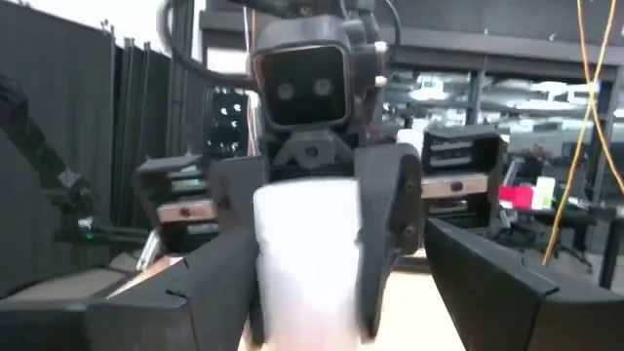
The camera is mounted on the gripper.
Find the offset of the bigger white bottle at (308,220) from the fingertip point, expressed in the gripper frame. Use cm. Reply in plain English.
Answer: The hand-frame displacement from the fingertips to the bigger white bottle is 1.3 centimeters left, 1.0 centimeters up and 1.2 centimeters back.
